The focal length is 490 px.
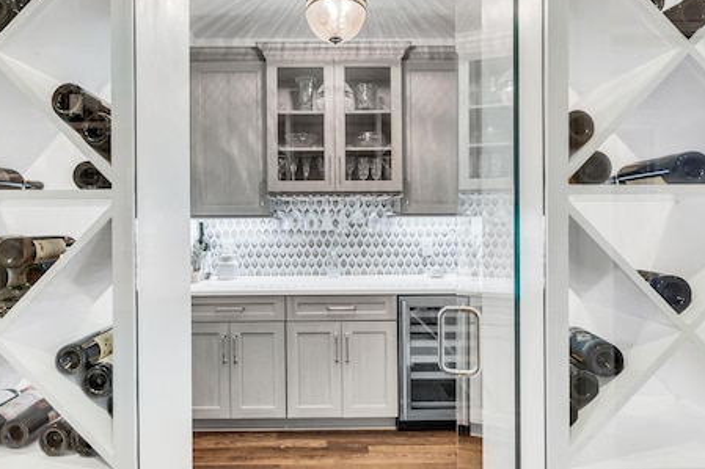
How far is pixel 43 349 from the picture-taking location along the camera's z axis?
78 cm

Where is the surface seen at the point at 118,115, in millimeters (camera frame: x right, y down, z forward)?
(-365, -187, 742)

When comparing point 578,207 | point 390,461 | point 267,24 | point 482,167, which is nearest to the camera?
point 578,207

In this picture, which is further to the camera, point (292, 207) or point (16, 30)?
point (292, 207)

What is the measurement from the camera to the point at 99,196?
0.74m

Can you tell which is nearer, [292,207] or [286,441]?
[286,441]

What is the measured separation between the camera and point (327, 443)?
298cm

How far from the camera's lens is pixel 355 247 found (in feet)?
12.3

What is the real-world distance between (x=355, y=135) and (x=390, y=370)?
1626 mm

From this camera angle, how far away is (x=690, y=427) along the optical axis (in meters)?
0.69

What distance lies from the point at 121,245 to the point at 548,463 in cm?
71

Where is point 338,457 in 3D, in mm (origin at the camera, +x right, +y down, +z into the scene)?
(-84, 1261, 2786)

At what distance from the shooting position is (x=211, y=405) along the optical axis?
308 centimetres

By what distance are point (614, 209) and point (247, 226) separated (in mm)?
3217

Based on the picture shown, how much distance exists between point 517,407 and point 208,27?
3256 millimetres

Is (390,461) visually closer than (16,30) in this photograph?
No

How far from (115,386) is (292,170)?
2.77 m

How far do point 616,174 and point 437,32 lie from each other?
3.06m

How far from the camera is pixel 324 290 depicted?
10.3ft

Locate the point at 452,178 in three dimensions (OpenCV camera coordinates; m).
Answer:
(0.71, -0.40, 3.47)

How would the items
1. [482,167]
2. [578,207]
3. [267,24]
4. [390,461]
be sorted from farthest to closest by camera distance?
[267,24] > [390,461] > [482,167] > [578,207]

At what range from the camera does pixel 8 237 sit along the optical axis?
0.77 metres

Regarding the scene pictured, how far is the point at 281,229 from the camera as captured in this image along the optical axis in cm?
370
